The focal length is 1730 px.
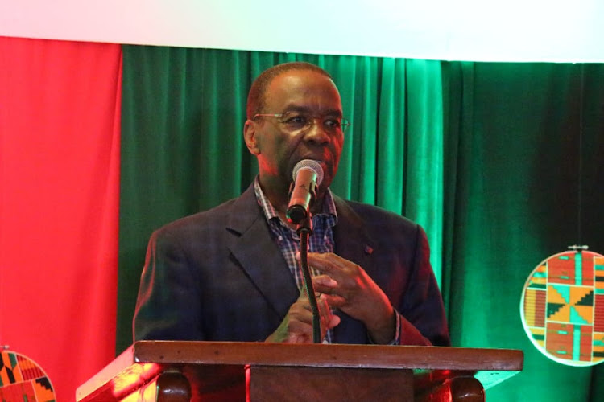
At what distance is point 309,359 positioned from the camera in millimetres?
2564

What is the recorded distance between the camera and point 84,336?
6.93 meters

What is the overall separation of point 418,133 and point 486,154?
1.09 ft

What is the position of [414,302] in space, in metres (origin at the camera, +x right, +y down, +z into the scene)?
(0.32, 0.29, 4.92)

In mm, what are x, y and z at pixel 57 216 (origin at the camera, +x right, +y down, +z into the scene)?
(-983, 63, 6953)

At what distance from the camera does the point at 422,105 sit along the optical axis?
24.3 feet

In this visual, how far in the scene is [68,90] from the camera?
7.05 m

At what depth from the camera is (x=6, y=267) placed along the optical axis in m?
6.84

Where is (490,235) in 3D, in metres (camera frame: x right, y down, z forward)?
(0.81, 0.15, 7.42)

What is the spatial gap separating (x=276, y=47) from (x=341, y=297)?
3622 millimetres

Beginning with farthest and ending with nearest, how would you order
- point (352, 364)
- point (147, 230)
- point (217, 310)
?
point (147, 230) → point (217, 310) → point (352, 364)

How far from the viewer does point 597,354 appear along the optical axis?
23.2 ft

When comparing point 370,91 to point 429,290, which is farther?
point 370,91

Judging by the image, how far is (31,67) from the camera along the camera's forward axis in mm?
7031

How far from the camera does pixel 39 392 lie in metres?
6.58

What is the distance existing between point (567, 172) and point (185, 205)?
5.47ft

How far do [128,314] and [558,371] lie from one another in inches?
73.2

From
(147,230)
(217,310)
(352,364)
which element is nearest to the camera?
(352,364)

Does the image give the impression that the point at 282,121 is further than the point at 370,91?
No

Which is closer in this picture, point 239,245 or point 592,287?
point 239,245

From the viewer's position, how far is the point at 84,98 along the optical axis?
7082mm

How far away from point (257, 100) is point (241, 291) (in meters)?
0.69

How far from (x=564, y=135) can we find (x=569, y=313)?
84 centimetres
